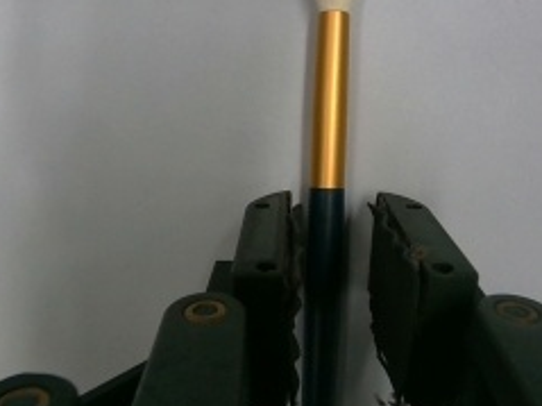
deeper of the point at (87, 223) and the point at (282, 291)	The point at (87, 223).
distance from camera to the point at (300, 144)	107 millimeters.
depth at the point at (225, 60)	107 millimeters.
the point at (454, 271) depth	68 millimeters.
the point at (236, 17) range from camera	106 millimeters.
